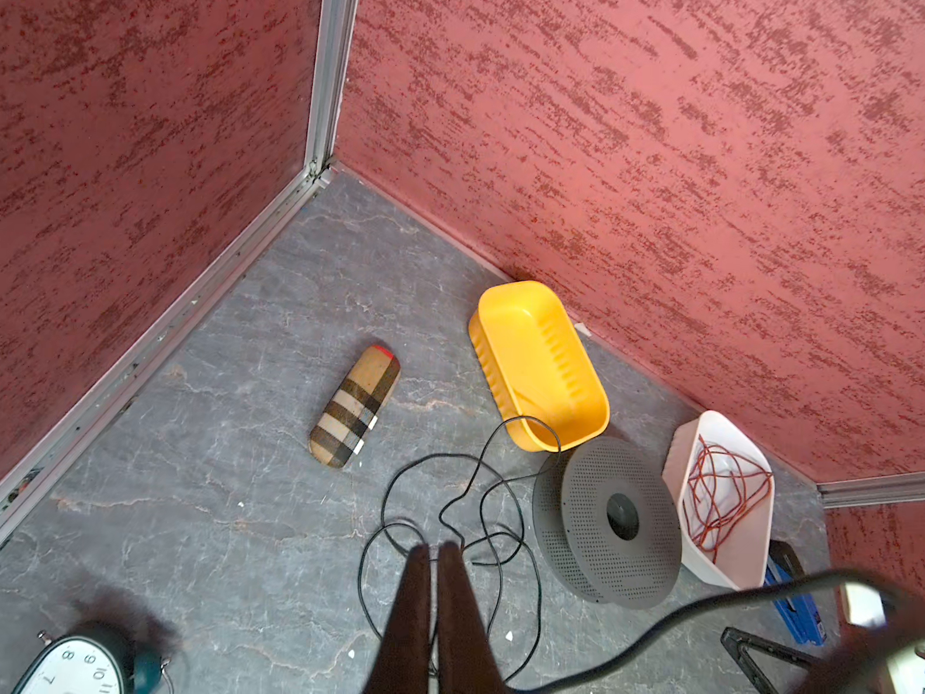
(1) Is the spool more than 10 cm wide from edge to edge?
Solution: yes
(2) Which direction in the image, down or up, should the spool be moved toward the yellow bin at (540, 373)?
Solution: up
(3) Which way sideways should the spool move so that it sits halfway across the photo horizontally?
Solution: left
